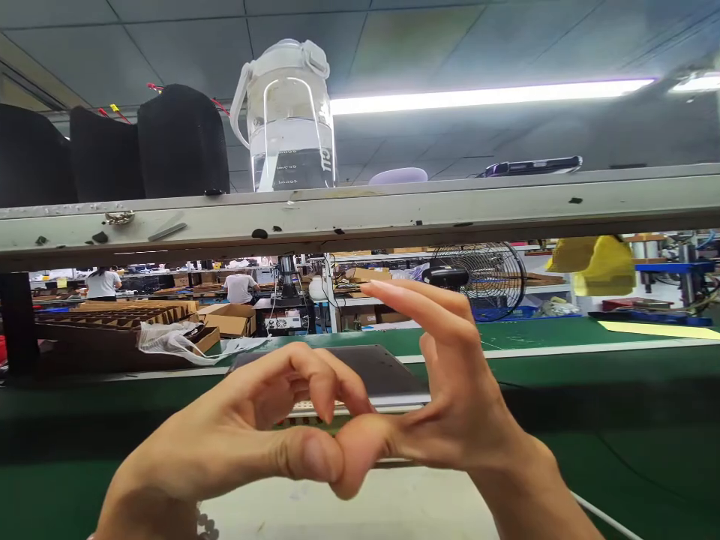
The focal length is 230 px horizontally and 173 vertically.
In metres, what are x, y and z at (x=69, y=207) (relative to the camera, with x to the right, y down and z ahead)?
(-0.259, -0.076, 0.147)

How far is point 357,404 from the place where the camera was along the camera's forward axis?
0.119 meters

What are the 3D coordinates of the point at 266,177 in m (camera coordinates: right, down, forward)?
(-0.109, -0.147, 0.258)

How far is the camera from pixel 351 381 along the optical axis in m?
0.128

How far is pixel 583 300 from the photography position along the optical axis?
3.605 m

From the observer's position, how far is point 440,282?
1.471 meters

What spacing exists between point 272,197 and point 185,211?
0.273 ft

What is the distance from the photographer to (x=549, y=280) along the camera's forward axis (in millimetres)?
3269

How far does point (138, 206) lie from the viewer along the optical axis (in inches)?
6.49

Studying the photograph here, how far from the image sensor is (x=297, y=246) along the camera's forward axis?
1.818 feet

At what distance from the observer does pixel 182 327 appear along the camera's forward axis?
0.677 meters

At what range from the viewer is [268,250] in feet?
1.769

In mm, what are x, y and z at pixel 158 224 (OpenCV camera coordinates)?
(-180, -55, 170)
